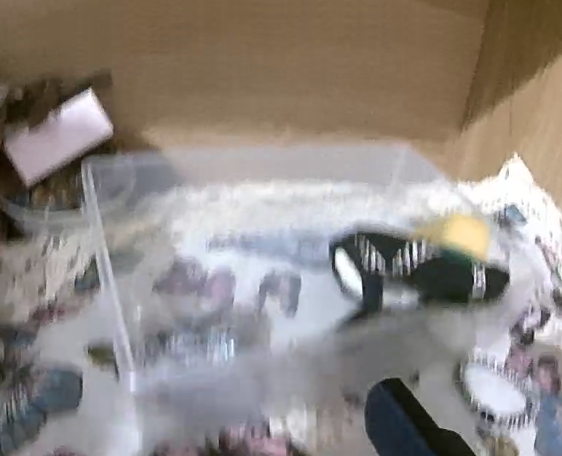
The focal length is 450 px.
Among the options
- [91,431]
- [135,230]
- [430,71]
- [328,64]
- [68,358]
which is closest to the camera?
[91,431]

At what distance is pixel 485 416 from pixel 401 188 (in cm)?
19.5

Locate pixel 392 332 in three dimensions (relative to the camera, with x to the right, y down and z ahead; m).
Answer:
(0.054, 0.048, 0.203)

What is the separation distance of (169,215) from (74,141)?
0.094m

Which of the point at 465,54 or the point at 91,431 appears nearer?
the point at 91,431

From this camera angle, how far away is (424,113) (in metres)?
0.504

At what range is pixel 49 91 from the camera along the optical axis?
0.848 feet

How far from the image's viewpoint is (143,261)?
0.294m

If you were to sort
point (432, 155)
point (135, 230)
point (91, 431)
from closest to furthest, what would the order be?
point (91, 431)
point (135, 230)
point (432, 155)

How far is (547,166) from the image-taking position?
1.397ft

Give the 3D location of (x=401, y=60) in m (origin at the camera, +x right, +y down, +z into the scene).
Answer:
(0.136, -0.178, 0.450)

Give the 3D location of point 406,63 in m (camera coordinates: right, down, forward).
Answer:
(0.143, -0.177, 0.454)

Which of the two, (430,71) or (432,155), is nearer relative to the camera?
(430,71)

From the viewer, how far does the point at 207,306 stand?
0.277 meters

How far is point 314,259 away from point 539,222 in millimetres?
283

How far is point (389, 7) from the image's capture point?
407mm

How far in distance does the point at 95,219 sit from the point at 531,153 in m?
0.451

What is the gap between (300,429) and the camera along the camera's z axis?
0.216 meters

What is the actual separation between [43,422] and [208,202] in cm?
22.2

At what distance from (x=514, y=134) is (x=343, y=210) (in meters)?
0.243

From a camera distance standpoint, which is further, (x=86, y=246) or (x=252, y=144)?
(x=252, y=144)

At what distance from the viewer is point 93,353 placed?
8.85 inches

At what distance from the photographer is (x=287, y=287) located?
1.003ft
